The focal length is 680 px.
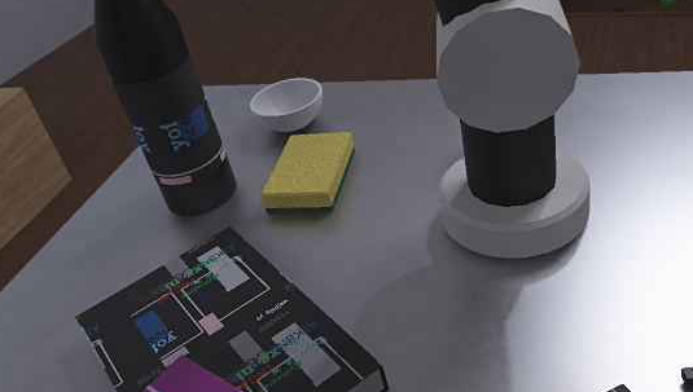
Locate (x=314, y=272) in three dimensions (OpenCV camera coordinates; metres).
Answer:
(-0.028, 0.064, 0.576)

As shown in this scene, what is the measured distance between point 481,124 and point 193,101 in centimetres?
27.8

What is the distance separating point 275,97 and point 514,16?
1.370 feet

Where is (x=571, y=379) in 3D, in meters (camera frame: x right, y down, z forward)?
(0.144, 0.118, 0.445)

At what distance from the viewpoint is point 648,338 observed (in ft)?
1.506

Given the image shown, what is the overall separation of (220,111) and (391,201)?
0.315 metres

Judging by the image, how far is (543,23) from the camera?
432 mm

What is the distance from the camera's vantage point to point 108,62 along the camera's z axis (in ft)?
1.928

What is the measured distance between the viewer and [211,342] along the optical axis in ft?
1.632

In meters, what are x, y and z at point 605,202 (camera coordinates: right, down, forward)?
(0.213, 0.005, 0.574)

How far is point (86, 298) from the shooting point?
608 mm

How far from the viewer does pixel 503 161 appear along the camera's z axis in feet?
1.685

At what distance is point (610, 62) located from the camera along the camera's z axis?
200.8cm

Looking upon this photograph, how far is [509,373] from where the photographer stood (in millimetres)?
458

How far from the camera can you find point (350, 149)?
69.6 centimetres
